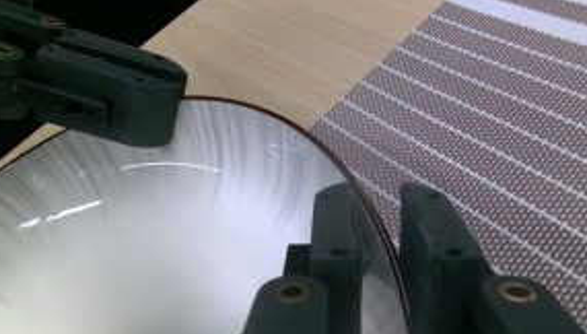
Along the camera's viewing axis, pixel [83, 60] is 141 mm out.
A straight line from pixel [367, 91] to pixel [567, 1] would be 97 mm long.
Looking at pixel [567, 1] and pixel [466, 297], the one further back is pixel [567, 1].
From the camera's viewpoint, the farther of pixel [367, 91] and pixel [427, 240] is pixel [367, 91].
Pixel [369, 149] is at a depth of 183 mm.
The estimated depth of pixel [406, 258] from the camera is 89 mm.
